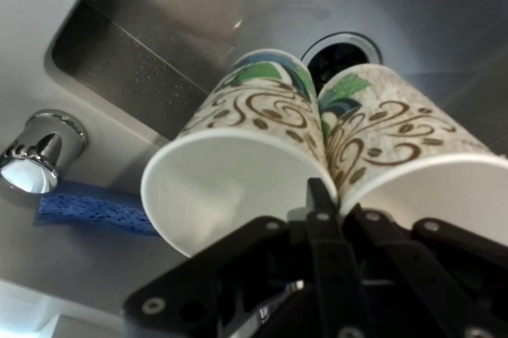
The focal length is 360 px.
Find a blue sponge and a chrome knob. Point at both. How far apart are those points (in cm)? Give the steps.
Blue sponge: pixel (93, 209), depth ~ 28.3 cm
Chrome knob: pixel (42, 151), depth ~ 25.5 cm
Offset across the image ~ 5.1 cm
Depth offset = 28.3 - 25.5 = 2.8 cm
Total distance = sqrt(offset across the image**2 + depth offset**2) = sqrt(5.1**2 + 2.8**2) = 5.8 cm
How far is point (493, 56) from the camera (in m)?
0.49
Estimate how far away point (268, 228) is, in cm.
11.7
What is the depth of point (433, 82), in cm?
51.4
